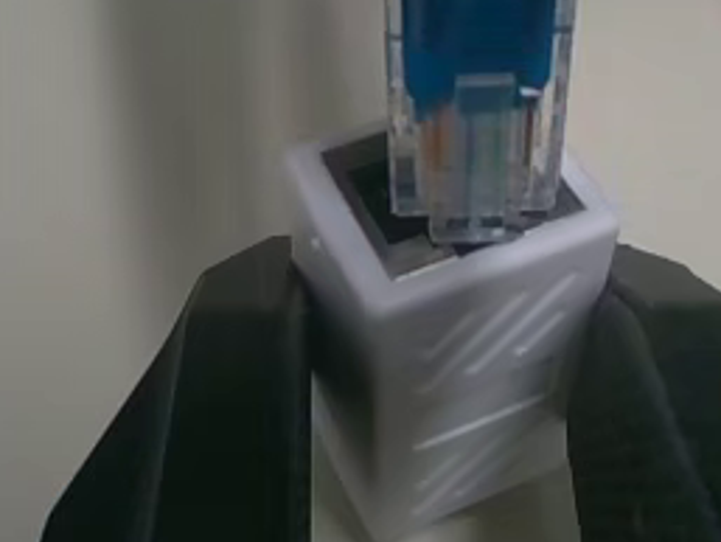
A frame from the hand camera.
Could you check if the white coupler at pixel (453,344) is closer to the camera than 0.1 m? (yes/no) Yes
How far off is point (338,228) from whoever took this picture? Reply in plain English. The range from the camera to point (338,228) is 0.08 m.
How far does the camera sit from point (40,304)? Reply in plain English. The camera sees point (40,304) at a depth of 0.11 m.
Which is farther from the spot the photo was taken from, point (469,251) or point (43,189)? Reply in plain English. Of point (469,251) and point (43,189), the one sitting further away is point (43,189).
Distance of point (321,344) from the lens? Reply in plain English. The range from the camera to point (321,344) is 0.09 m.
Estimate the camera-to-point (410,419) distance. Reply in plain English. Measured from the camera, point (410,419) is 0.09 m away.
